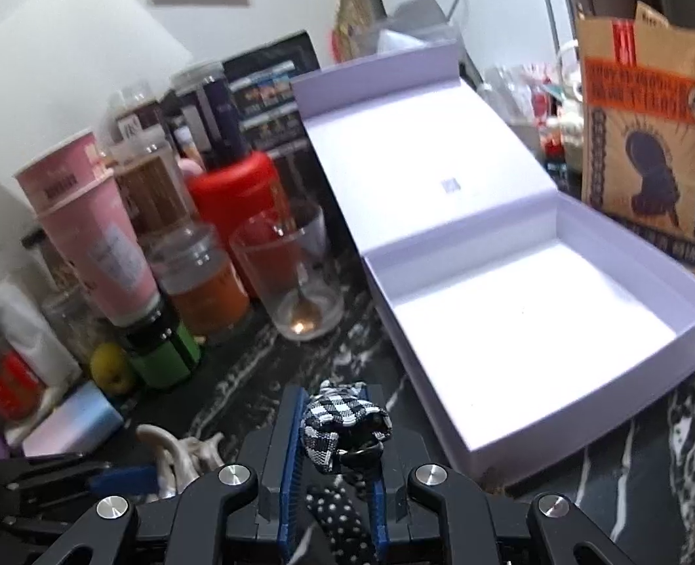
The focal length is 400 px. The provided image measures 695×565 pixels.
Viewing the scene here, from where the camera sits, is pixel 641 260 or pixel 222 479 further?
pixel 641 260

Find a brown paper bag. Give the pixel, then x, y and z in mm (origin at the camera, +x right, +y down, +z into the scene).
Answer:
(657,130), at (262, -128, 247)

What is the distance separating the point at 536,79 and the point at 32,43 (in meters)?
0.932

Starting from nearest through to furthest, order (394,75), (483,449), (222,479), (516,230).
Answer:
1. (222,479)
2. (483,449)
3. (516,230)
4. (394,75)

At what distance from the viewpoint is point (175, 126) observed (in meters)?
0.478

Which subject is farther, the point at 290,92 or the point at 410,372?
the point at 290,92

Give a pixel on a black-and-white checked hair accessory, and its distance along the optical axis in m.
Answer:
[340,422], 0.096 m

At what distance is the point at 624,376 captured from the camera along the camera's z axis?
18.7cm

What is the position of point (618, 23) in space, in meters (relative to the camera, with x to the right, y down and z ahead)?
(0.222, -0.210, 0.221)

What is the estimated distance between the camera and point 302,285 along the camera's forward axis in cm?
34.6

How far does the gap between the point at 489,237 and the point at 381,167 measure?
13.3cm

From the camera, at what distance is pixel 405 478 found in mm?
81

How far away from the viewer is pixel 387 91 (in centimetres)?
47.3

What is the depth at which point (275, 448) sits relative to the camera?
0.289ft

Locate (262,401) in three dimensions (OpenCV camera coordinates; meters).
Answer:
(-0.072, 0.101, 0.330)

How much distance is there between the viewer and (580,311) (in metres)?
0.307

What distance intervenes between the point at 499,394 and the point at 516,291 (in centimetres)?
12.0

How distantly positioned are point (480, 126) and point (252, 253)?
0.300 meters

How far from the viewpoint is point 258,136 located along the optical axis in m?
0.480
